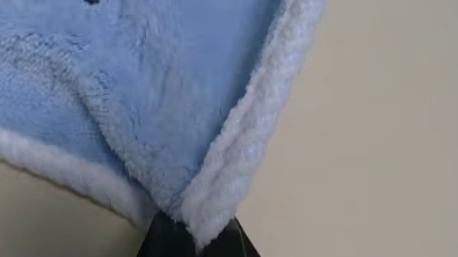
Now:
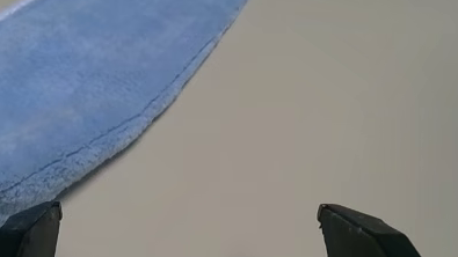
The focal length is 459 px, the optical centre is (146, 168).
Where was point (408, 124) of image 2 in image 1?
out of view
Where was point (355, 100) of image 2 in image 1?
out of view
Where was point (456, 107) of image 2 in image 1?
out of view
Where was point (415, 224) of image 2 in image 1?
out of view
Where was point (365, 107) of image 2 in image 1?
out of view
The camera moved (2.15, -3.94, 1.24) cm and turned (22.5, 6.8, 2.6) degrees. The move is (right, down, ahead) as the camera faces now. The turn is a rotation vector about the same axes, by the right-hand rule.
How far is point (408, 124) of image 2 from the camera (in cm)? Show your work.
Same point in image 1: out of view, so can't triangulate
Estimated depth ≈ 22.2 cm
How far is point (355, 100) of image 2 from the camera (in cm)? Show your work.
Same point in image 1: out of view, so can't triangulate
Estimated depth ≈ 23.1 cm
